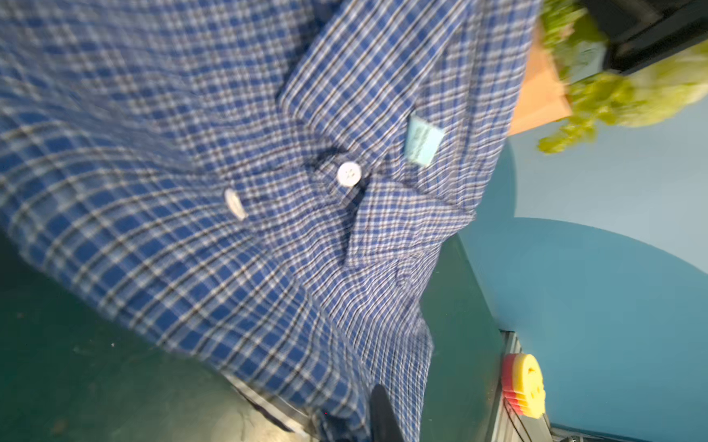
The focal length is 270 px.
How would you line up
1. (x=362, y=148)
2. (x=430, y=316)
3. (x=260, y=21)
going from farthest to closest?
(x=430, y=316) > (x=362, y=148) > (x=260, y=21)

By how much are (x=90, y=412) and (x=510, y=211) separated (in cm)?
48.1

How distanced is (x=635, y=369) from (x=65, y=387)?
720 mm

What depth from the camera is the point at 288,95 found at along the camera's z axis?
10.8 centimetres

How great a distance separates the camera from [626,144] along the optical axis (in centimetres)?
30.1

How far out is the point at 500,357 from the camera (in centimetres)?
47.3

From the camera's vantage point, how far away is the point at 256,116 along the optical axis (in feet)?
0.37

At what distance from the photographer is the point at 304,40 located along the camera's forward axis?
0.11 metres

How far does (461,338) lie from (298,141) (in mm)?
377

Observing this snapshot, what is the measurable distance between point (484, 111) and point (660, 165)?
12.70 inches

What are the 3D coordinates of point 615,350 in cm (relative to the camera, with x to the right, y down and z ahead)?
(45.5, 21.1, 45.2)

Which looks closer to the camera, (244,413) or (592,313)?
(244,413)

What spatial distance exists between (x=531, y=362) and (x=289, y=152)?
562 millimetres

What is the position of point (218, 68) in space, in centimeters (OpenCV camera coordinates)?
(-5.0, -5.3, 10.1)

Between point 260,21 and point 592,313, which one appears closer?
point 260,21

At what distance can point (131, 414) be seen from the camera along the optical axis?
145 millimetres

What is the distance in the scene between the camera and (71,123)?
0.210ft

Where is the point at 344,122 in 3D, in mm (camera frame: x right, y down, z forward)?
(-4, -40, 116)

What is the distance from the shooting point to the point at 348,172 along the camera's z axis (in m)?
0.13

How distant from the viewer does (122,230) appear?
0.212 feet

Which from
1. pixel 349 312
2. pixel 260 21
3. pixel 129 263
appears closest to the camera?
pixel 129 263

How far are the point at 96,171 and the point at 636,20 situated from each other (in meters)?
0.17

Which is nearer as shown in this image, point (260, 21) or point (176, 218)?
point (176, 218)
